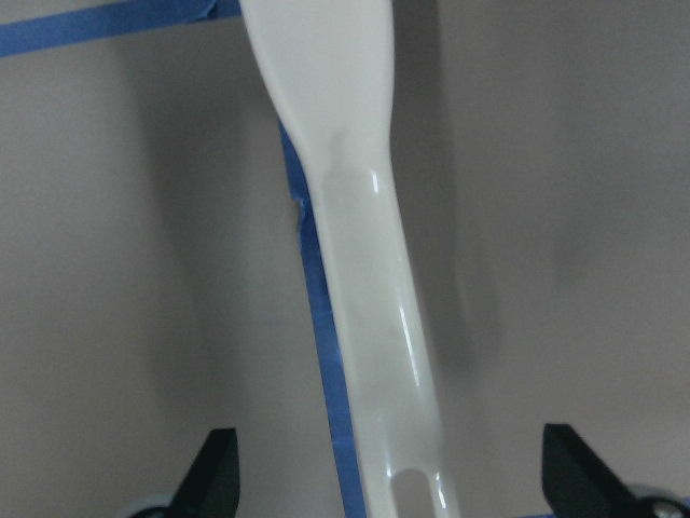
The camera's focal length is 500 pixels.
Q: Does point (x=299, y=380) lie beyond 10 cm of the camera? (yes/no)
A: yes
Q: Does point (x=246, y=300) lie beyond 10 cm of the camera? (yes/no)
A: yes
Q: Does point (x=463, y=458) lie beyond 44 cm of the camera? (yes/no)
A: no
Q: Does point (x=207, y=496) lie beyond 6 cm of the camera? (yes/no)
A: yes
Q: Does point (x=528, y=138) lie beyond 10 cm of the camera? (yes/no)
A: yes
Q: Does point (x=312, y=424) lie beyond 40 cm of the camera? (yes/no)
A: no
